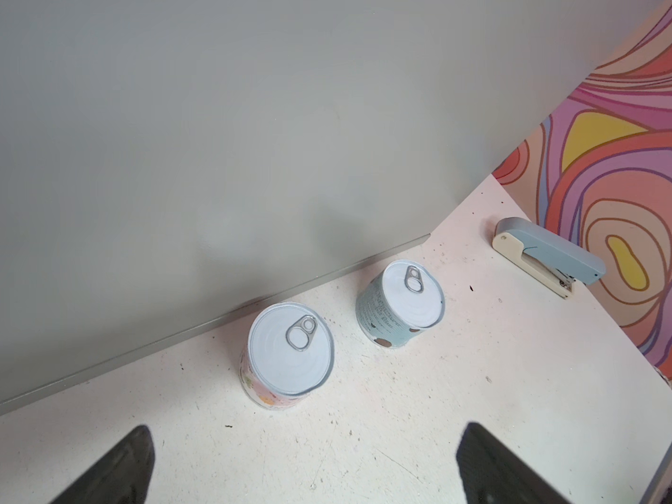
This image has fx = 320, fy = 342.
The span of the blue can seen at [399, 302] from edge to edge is 9.4 cm.
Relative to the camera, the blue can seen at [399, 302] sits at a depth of 32.1 cm.
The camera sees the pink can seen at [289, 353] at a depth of 26.1 cm.
